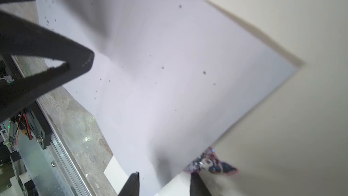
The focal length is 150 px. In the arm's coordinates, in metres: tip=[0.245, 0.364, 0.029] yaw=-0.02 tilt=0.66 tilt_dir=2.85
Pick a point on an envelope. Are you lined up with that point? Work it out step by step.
Envelope: at (318, 89)
Going straight down, the gripper lands at: (169, 171)
Gap right in the picture ≈ 0.059 m
Gap up in the picture ≈ 0.063 m
Picture right, in the arm's axes = (cos(yaw), sin(yaw)) = (cos(-0.02), sin(-0.02)) = (1.000, -0.020)
Picture up, in the arm's axes = (-sin(yaw), cos(yaw)) = (0.020, 1.000)
Move = gap right · picture right + gap up · picture up = 0.059 · (1.000, -0.020) + 0.063 · (0.020, 1.000) = (0.060, 0.062) m
Target = tip + move = (0.245, 0.364) + (0.060, 0.062) = (0.305, 0.426) m
Length of the move = √(0.060² + 0.062²) = 0.086 m
Lined up (within 0.02 m)? 0.086 ≥ 0.02, so no
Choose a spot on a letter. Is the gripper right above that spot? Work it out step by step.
Letter: at (175, 65)
Going straight down, the gripper lands at: (169, 171)
Gap right in the picture ≈ 0.006 m
Gap up in the picture ≈ 0.066 m
Picture right, in the arm's axes = (cos(yaw), sin(yaw)) = (cos(-0.02), sin(-0.02)) = (1.000, -0.020)
Picture up, in the arm's axes = (-sin(yaw), cos(yaw)) = (0.020, 1.000)
Move = gap right · picture right + gap up · picture up = 0.006 · (1.000, -0.020) + 0.066 · (0.020, 1.000) = (0.007, 0.066) m
Target = tip + move = (0.245, 0.364) + (0.007, 0.066) = (0.252, 0.430) m
Length of the move = √(0.007² + 0.066²) = 0.066 m
Lined up (within 0.02 m)? 0.066 ≥ 0.02, so no
